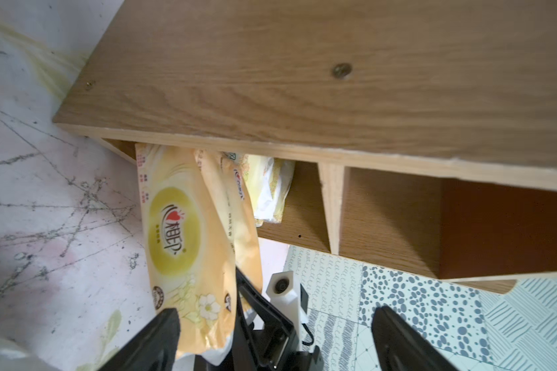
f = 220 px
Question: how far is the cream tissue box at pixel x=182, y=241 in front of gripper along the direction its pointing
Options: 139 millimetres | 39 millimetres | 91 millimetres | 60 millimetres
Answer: 39 millimetres

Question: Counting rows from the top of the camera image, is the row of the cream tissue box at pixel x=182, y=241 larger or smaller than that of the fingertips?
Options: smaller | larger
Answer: smaller

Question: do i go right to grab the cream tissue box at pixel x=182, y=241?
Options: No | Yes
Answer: No

